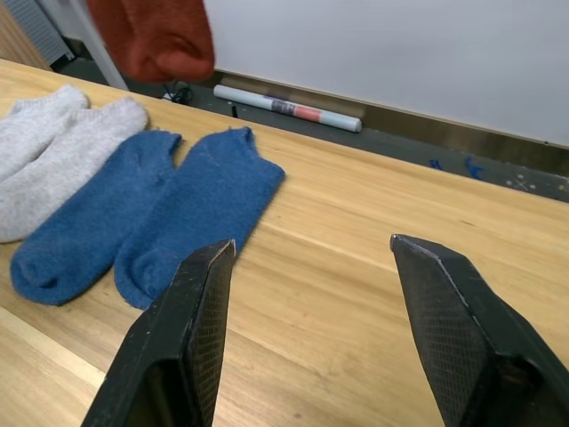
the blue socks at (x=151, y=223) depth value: 27.6 centimeters
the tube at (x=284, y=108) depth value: 126.9 centimeters
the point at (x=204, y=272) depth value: 7.6 centimeters
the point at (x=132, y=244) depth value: 26.4 centimeters
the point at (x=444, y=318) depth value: 7.2 centimeters
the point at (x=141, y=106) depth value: 37.5 centimeters
